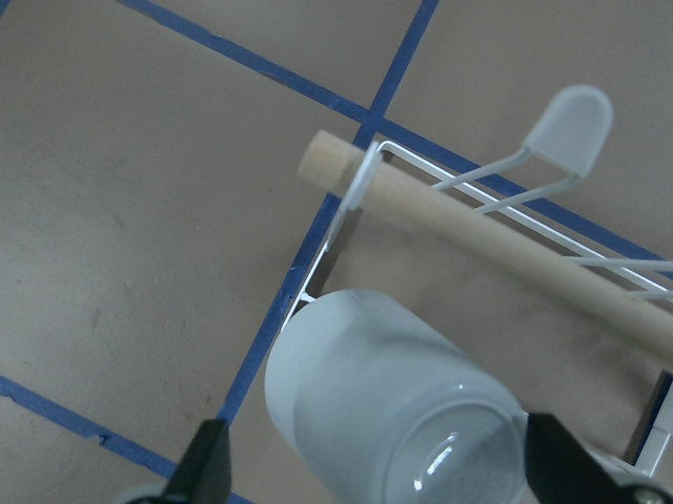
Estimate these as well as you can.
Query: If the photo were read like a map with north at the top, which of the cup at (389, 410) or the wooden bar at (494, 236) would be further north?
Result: The wooden bar
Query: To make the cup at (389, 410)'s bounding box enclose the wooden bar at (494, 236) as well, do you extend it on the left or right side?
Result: Right
